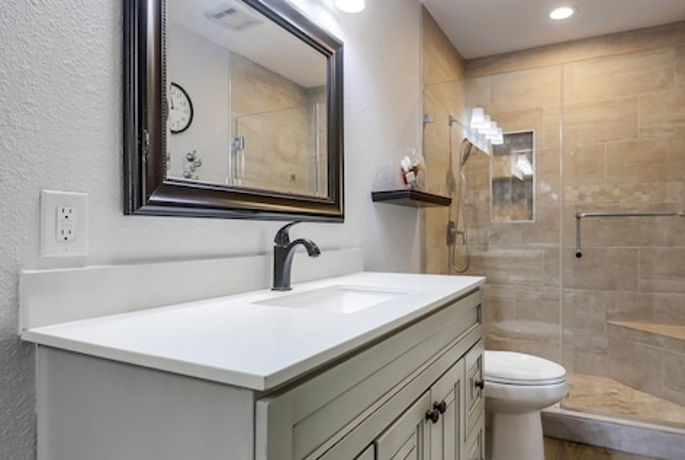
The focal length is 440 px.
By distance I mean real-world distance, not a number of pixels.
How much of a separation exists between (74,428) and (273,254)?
26.4 inches

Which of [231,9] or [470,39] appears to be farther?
[470,39]

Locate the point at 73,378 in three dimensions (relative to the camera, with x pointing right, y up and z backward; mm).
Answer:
(-436, -243, -767)

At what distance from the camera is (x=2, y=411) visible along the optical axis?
2.62ft

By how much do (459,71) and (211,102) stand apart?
8.05ft

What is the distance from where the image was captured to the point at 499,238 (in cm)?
301

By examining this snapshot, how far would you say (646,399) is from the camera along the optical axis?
230 cm

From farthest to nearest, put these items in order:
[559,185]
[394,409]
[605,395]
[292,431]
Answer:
[559,185], [605,395], [394,409], [292,431]

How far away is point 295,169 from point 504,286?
6.76ft

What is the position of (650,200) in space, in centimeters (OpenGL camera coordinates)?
(193, 18, -257)

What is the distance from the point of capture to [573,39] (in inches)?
113

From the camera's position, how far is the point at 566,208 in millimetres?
2812

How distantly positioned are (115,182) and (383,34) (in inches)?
62.0

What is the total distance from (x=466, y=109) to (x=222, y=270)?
8.13 feet

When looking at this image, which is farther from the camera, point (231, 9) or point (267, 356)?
point (231, 9)

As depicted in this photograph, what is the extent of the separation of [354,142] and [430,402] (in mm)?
1126

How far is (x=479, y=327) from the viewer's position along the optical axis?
1559 millimetres

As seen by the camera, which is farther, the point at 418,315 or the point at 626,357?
the point at 626,357

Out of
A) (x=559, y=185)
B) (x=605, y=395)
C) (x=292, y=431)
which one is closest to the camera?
(x=292, y=431)

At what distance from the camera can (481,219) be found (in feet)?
10.0

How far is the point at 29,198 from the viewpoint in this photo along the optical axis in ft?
2.77

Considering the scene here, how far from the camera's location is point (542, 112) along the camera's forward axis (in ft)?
9.51

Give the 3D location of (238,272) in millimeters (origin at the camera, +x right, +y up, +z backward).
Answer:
(-280, -117, -1245)
